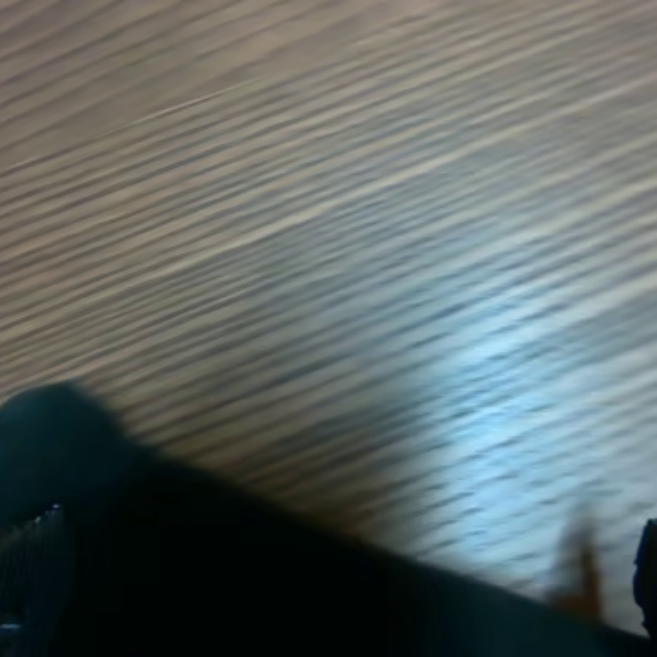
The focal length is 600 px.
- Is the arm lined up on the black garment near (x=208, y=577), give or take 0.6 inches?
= Nope
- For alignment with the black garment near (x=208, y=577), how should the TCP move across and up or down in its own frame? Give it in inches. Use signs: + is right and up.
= (-1.1, -0.9)
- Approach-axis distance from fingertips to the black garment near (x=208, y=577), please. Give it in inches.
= 0.5
